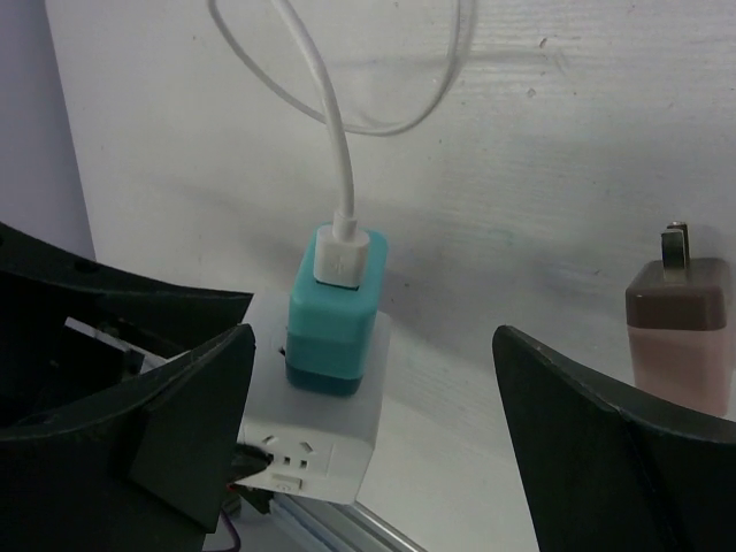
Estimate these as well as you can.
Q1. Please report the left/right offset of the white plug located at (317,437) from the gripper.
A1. Should be 1.8 cm left.

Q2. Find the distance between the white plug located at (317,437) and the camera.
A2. Roughly 15.0 cm.

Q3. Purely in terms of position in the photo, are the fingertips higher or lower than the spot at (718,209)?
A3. In the photo, the fingertips appear lower than the spot at (718,209).

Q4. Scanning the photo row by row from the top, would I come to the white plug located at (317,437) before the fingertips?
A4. No.

